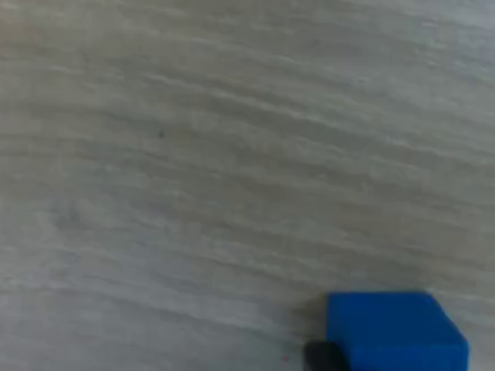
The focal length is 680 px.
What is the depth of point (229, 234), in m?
0.163
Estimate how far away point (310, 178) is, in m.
0.160
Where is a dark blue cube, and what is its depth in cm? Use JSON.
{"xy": [400, 335], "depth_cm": 14.5}
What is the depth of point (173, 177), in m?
0.159
